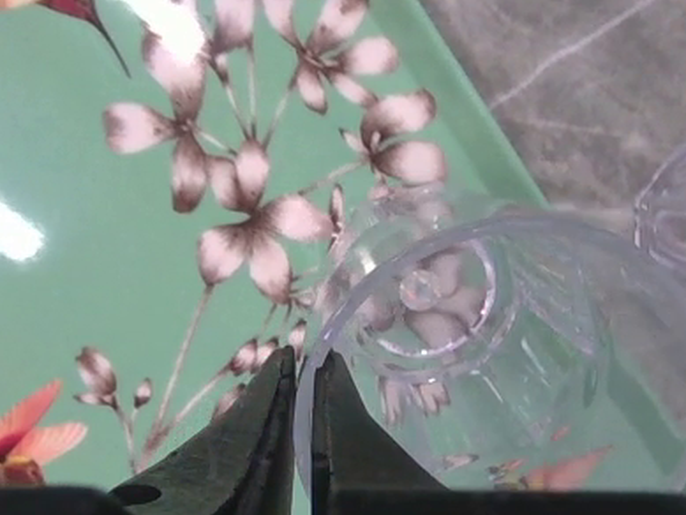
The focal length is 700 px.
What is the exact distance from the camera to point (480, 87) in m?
0.250

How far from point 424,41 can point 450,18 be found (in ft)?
0.057

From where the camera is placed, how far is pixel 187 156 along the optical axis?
239mm

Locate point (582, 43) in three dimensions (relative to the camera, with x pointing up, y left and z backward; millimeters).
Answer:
(76, -85, -251)

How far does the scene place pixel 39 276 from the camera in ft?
0.793

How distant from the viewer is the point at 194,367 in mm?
252

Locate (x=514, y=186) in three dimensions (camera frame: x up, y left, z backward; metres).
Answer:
(0.025, -0.060, -0.246)

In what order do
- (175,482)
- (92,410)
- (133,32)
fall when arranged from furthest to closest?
(92,410) > (133,32) > (175,482)

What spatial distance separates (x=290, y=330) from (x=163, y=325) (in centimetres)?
4.6

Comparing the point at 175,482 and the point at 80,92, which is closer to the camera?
the point at 175,482

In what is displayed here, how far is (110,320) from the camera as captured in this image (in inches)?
9.70

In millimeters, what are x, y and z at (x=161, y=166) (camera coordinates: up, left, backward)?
(31, 63, -239)

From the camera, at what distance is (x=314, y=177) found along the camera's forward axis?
0.804 ft

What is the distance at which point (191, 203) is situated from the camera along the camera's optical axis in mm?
242

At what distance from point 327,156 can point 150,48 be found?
0.226 feet

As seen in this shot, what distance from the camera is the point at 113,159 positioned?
23.7 cm

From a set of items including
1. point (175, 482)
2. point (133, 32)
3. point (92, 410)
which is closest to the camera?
point (175, 482)

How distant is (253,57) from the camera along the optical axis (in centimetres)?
23.6

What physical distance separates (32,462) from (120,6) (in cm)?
16.7

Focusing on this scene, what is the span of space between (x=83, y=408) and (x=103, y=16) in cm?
13.8

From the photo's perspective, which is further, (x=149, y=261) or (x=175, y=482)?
(x=149, y=261)

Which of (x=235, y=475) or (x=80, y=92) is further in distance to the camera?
(x=80, y=92)

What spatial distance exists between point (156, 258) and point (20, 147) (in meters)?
0.058
